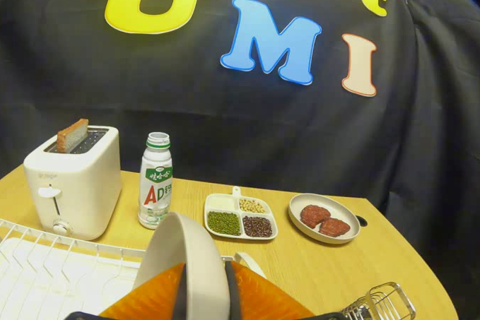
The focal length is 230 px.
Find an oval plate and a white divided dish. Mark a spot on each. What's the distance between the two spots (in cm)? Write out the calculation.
Oval plate: pixel (309, 232), depth ≈ 45.1 cm
White divided dish: pixel (240, 215), depth ≈ 48.7 cm
Offset in the image plane ≈ 15.5 cm
Depth offset = 48.7 - 45.1 = 3.6 cm
Straight-line distance = √(offset in the image plane² + depth offset²) = √(15.5² + 3.6²) = 15.9 cm
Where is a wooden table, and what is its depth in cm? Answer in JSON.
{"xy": [318, 270], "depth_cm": 36.4}
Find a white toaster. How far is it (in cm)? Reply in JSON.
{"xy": [74, 184], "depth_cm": 27.8}
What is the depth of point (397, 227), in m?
0.77
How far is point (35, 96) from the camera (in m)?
0.54
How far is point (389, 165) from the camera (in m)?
0.83
